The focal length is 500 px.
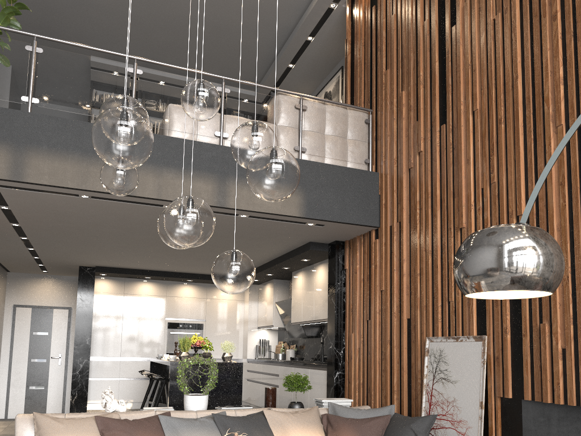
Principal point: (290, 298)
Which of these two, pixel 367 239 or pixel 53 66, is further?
pixel 367 239

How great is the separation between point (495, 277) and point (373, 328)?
3906 mm

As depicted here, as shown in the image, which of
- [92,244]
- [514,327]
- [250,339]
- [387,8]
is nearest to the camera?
[514,327]

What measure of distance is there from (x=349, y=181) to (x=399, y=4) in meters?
1.92

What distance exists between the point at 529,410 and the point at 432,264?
153cm

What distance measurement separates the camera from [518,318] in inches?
139

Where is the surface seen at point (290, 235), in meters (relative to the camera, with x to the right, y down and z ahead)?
(0.00, -0.74, 5.81)

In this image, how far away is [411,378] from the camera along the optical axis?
4630mm

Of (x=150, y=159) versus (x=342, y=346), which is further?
(x=342, y=346)

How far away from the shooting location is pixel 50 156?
13.7ft

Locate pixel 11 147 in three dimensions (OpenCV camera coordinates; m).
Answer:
(-2.29, -1.24, 4.07)

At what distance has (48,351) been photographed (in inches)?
363

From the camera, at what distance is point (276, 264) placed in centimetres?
719

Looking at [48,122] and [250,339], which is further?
[250,339]

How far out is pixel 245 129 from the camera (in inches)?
93.9

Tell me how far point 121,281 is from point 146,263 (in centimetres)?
122

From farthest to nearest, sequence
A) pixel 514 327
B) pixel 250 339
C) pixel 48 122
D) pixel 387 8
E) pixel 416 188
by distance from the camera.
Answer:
1. pixel 250 339
2. pixel 387 8
3. pixel 416 188
4. pixel 48 122
5. pixel 514 327

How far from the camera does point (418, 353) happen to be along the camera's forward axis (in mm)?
4537

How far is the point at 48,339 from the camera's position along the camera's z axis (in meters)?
9.25

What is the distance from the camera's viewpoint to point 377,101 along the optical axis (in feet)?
18.2

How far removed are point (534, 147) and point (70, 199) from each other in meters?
3.88

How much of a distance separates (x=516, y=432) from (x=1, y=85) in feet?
16.1

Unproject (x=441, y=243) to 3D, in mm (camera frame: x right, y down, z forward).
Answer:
(1325, -489, 4367)
